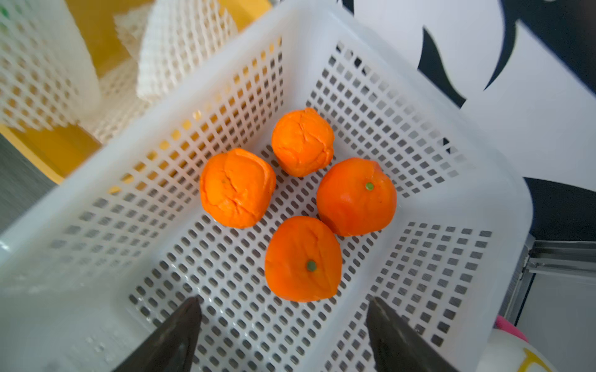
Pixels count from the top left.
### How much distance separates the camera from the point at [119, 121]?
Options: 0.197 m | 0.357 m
0.197 m

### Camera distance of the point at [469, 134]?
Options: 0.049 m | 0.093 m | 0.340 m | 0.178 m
0.178 m

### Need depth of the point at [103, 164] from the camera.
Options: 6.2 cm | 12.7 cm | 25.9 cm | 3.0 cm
12.7 cm

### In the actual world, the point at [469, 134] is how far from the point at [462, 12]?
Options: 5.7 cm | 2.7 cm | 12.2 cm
12.2 cm

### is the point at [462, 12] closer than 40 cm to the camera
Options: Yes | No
Yes

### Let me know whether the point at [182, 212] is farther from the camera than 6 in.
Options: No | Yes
Yes

